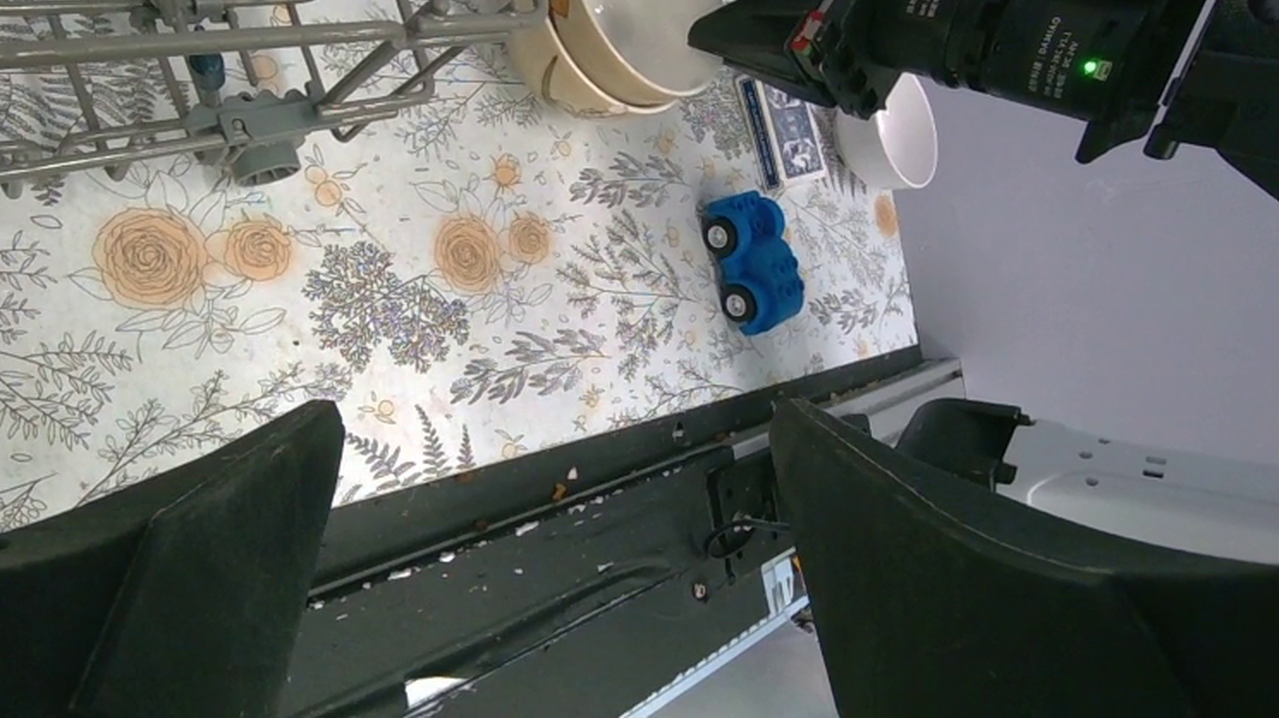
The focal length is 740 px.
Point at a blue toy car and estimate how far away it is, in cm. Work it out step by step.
Location: (762, 287)
Opposite edges: (735, 197), (772, 329)
Span in pixels = √((772 − 735)² + (329 − 197)²) = 137 px
True span ≈ 9.4 cm
Depth = focal length × true span ÷ span in pixels = 740 × 9.4 ÷ 137 = 50.8 cm
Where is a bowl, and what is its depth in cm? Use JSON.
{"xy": [903, 150], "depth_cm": 65.0}
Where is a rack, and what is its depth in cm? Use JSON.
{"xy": [241, 129], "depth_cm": 23.1}
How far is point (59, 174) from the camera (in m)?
0.268
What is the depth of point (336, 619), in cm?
31.4
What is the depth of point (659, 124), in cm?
49.4
